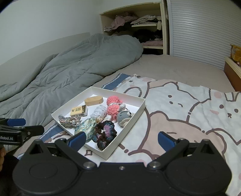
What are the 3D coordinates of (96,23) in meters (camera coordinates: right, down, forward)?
(-0.345, -1.049, 1.130)

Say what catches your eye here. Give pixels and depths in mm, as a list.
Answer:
- white shallow box (141, 108): 420 mm
- cartoon bear sheet (188, 108): 411 mm

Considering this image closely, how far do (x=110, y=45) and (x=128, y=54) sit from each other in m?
0.218

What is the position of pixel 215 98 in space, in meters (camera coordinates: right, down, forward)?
(0.452, -0.034, 0.413)

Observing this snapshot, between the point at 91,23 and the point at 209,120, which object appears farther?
the point at 91,23

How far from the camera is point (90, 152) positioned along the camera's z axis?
32.1cm

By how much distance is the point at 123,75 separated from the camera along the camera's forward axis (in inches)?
29.51

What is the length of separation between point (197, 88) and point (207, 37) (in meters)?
0.715

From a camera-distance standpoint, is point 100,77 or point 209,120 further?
point 100,77

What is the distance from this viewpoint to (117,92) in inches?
19.88

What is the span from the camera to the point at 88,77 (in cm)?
67.4

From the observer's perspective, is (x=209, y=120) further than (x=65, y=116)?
No

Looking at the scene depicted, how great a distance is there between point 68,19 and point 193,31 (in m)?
1.282

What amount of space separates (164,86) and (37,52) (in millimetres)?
1074

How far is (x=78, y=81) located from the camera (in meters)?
0.628

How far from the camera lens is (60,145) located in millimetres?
71

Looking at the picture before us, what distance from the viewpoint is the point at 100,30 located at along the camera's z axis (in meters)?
1.225

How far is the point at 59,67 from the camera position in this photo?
718 millimetres
